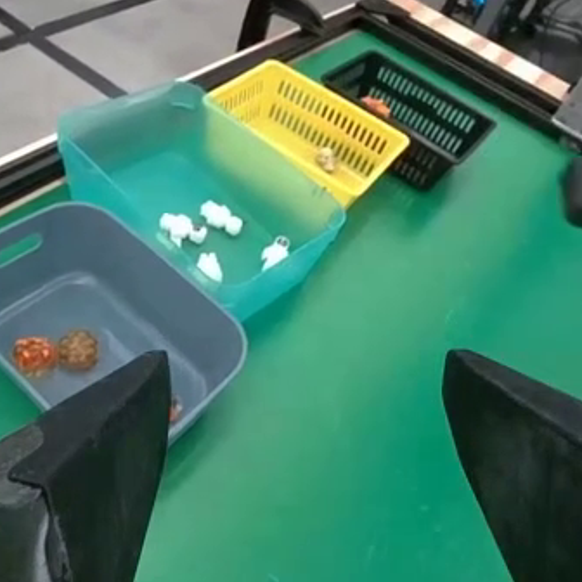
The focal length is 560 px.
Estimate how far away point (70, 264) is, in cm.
37.1
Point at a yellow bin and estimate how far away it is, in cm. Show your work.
Position in the image: (298, 116)
Edges: (250, 71), (379, 174)
Size in pixels = sqrt((379 - 250)**2 + (174 - 71)**2) = 165 px
True size ~ 15.4 cm
Depth = focal length * true size / size in pixels = 560 * 15.4 / 165 = 52.3 cm
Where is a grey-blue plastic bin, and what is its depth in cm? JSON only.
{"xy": [61, 274], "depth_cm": 37.1}
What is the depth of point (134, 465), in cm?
8.4
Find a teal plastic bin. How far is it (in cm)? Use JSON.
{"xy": [160, 155], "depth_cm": 48.4}
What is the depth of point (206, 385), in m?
0.350
